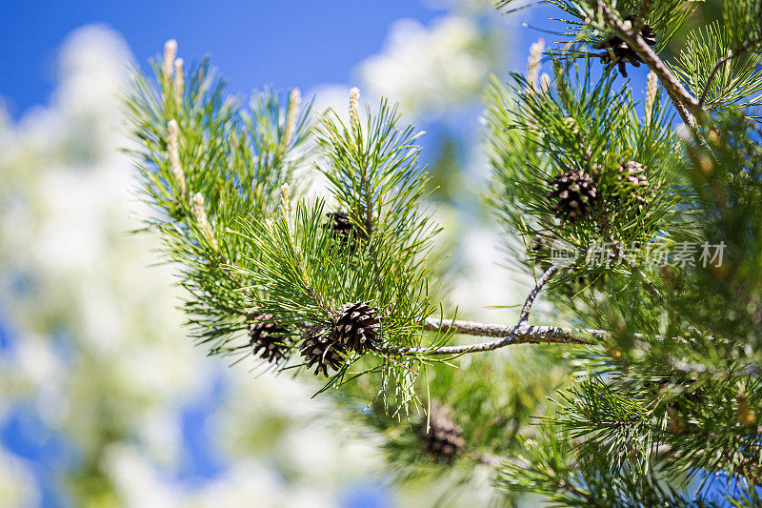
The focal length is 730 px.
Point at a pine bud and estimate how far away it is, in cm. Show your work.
Location: (175, 155)
Edge pixels: (171, 119), (183, 196)
Apparent size = √((183 − 171)² + (196 − 119)²) = 78 px
Actual size ≈ 6.4 cm
Distance from the camera = focal length × actual size ÷ apparent size = 730 × 6.4 ÷ 78 = 59.9 cm
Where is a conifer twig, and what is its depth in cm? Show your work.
Location: (504, 332)
Edge pixels: (378, 349), (607, 332)
Apparent size = √((607 − 378)² + (349 − 332)²) = 230 px
Actual size ≈ 16.3 cm
Distance from the camera = focal length × actual size ÷ apparent size = 730 × 16.3 ÷ 230 = 51.7 cm
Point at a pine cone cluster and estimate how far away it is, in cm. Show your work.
Location: (342, 337)
Edge pixels: (307, 364), (377, 311)
Apparent size = √((377 − 307)² + (364 − 311)²) = 88 px
Actual size ≈ 5.9 cm
Distance from the camera = focal length × actual size ÷ apparent size = 730 × 5.9 ÷ 88 = 48.9 cm
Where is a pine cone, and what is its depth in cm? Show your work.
Location: (625, 49)
Edge pixels: (601, 62), (653, 31)
Apparent size = √((653 − 601)² + (62 − 31)²) = 61 px
Actual size ≈ 4.2 cm
Distance from the camera = focal length × actual size ÷ apparent size = 730 × 4.2 ÷ 61 = 50.3 cm
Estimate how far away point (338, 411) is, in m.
0.807
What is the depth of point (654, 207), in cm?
52.6
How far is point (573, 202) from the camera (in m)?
0.514
